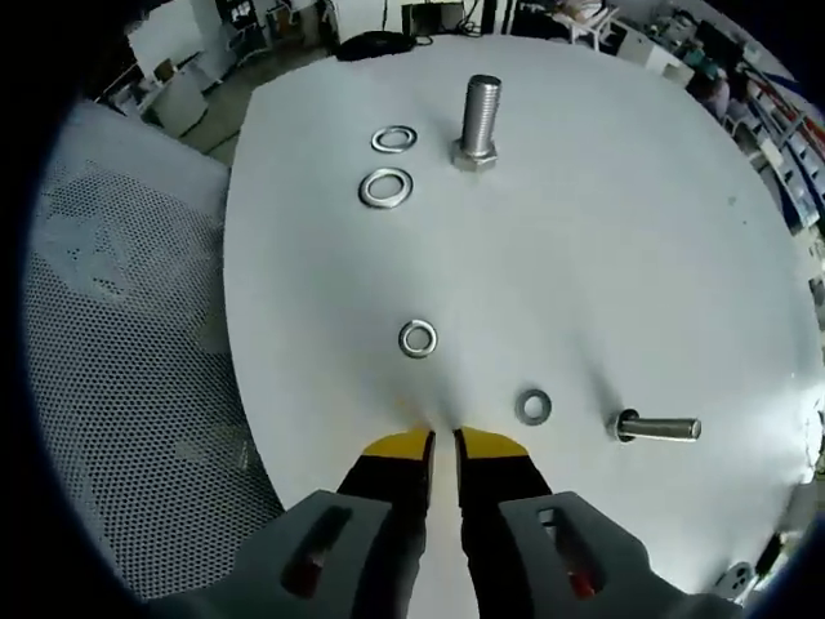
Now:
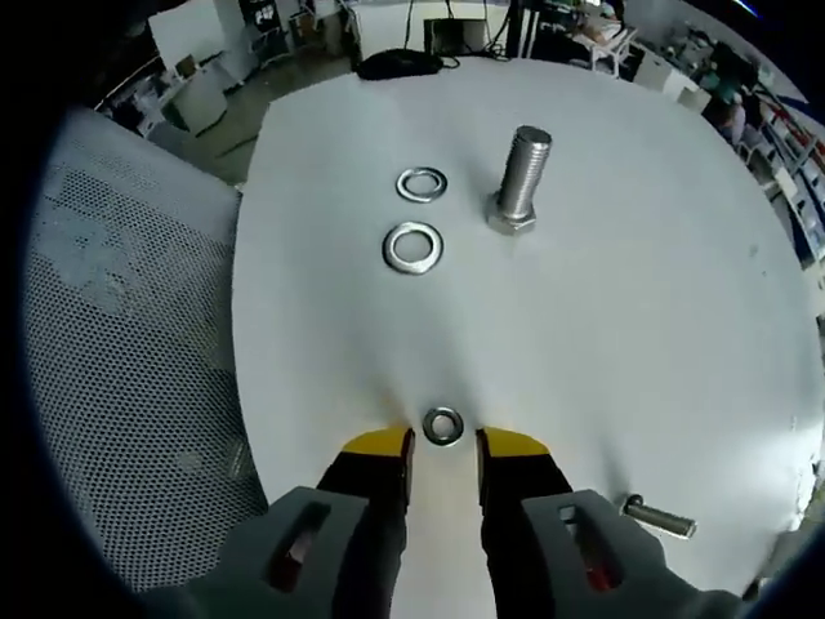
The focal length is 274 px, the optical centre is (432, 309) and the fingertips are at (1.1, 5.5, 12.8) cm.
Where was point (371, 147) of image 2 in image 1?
[349, 115]
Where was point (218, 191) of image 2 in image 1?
[207, 165]
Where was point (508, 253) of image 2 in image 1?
[473, 186]
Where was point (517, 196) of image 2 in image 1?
[477, 135]
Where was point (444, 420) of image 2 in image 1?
[418, 333]
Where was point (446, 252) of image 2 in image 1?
[416, 188]
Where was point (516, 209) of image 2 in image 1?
[477, 147]
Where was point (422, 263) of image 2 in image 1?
[393, 198]
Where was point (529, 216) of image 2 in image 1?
[490, 153]
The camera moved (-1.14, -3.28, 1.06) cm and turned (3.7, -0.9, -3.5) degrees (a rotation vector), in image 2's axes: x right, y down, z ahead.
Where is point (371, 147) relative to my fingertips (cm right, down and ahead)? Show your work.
Match in image 1: (349, 115)
Lens distortion: too large to triangulate
Depth ~ 19.4 cm
Right of the camera ~ -5.1 cm
Down from the camera ~ -13.4 cm
From the fingertips = (right, down, depth) - fingertips = (-5.1, -13.4, 19.4) - (1.1, 5.5, 12.8) = (-6.2, -18.9, 6.6) cm
Between the fingers? no
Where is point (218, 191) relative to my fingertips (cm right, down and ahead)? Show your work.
Match in image 1: (207, 165)
Lens distortion: too large to triangulate
Depth ~ 16.8 cm
Right of the camera ~ -18.9 cm
Down from the camera ~ -10.4 cm
From the fingertips = (right, down, depth) - fingertips = (-18.9, -10.4, 16.8) - (1.1, 5.5, 12.8) = (-20.0, -15.9, 4.0) cm
Between the fingers? no
